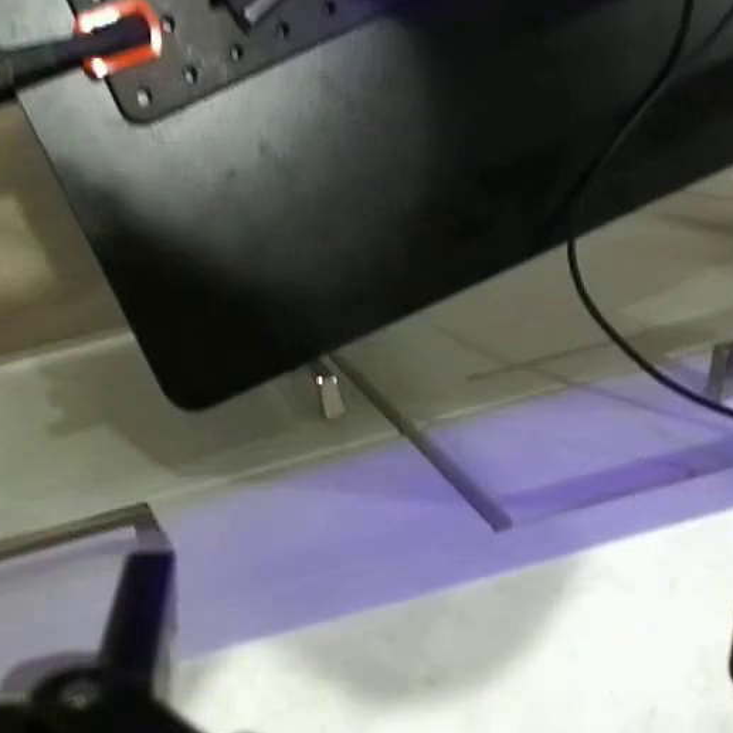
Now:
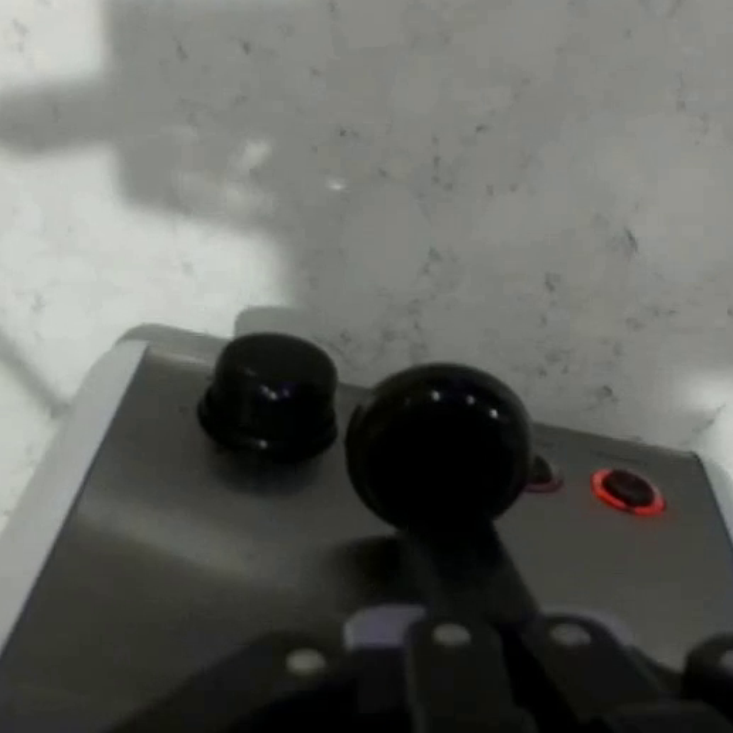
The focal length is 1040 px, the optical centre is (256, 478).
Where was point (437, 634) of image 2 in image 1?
on the gripper
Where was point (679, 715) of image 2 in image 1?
on the gripper
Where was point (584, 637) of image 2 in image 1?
on the gripper
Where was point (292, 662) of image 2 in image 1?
on the gripper
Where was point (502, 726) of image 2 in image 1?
on the gripper
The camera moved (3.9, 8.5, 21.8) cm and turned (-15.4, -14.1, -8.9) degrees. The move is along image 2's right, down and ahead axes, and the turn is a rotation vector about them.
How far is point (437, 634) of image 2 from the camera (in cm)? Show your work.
In image 1: it moves with the camera, so can't triangulate
Depth ≈ 12.7 cm
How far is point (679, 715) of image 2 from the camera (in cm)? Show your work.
In image 1: it moves with the camera, so can't triangulate
Depth ≈ 10.3 cm
